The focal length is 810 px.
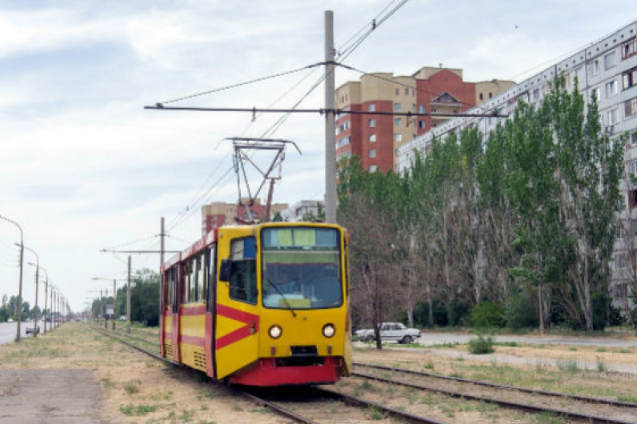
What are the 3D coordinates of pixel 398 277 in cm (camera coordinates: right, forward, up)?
(363, 3672, -294)

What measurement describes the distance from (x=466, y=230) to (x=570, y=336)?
17.3 metres

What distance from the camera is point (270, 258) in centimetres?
1423

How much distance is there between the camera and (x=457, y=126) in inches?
3144

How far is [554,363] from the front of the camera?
23.9 m

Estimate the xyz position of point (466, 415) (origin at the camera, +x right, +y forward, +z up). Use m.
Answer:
(2.15, 11.87, -2.97)

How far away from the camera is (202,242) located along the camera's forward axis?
54.5 feet

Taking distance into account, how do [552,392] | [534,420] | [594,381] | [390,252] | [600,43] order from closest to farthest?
[534,420] < [552,392] < [594,381] < [390,252] < [600,43]

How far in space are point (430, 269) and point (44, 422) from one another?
179 ft

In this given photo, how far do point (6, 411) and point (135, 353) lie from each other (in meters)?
21.2

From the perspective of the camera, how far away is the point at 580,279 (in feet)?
156

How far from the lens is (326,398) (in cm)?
1476

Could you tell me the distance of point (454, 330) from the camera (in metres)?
61.5

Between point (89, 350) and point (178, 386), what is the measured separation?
2153 centimetres

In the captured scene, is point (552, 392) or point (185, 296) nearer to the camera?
point (552, 392)

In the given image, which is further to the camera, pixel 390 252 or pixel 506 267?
pixel 506 267

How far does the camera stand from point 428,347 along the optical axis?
37816 mm

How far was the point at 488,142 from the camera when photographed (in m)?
60.4

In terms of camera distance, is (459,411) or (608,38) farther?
(608,38)

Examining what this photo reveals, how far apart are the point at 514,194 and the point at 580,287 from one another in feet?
21.8

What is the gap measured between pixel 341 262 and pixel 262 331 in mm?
1941

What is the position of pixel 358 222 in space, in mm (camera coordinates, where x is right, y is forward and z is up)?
(2181, 43973, -584)

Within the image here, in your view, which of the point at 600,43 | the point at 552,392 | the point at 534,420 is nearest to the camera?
the point at 534,420
